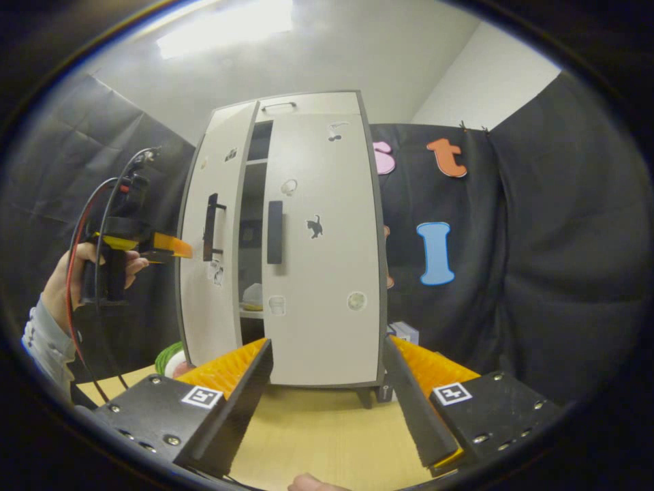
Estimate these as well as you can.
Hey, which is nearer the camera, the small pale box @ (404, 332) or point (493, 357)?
The small pale box @ (404, 332).
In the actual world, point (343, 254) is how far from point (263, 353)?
36.0 cm.
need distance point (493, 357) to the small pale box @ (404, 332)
82.0 cm.
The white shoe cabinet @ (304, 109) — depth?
55.8 cm.
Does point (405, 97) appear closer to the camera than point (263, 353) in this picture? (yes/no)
No.
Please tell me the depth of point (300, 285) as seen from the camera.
46.3 cm.
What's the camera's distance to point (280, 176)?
51.6 cm.
